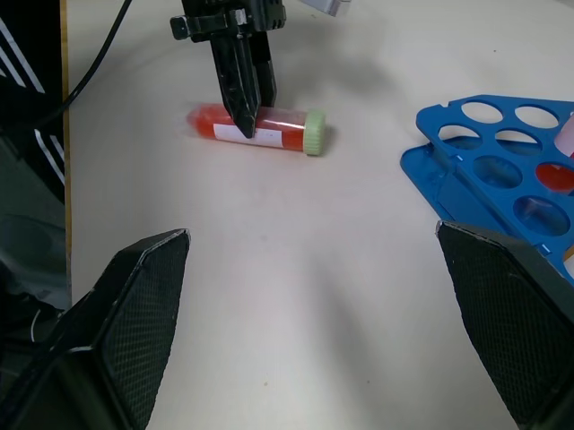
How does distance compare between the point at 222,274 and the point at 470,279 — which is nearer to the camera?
the point at 470,279

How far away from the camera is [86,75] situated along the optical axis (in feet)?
1.128

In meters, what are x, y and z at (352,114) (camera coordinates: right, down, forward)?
(0.064, -0.090, 0.311)

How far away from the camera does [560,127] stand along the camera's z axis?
0.766ft

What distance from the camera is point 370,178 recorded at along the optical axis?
26.8 centimetres

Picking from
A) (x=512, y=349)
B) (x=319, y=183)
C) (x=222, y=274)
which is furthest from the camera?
(x=319, y=183)

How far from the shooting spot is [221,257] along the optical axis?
0.756ft

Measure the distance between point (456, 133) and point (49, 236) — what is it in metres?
0.470

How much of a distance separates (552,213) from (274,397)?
0.596ft

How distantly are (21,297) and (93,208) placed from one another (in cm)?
23.9

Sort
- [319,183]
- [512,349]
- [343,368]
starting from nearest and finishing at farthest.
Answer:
[512,349] → [343,368] → [319,183]

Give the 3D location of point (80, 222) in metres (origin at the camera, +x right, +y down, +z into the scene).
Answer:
(-0.143, 0.005, 0.252)

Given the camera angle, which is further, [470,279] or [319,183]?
[319,183]

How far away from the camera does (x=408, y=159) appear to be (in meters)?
0.274

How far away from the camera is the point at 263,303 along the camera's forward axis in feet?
0.691

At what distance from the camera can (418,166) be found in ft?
0.883

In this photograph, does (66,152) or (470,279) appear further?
(66,152)

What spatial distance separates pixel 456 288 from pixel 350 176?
0.187 m

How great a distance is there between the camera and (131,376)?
6.3 centimetres

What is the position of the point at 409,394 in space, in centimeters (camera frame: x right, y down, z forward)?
(6.5, 9.1, 17.7)

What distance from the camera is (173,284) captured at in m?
0.086

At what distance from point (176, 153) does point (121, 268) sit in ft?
0.767

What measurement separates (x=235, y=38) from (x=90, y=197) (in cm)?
15.7
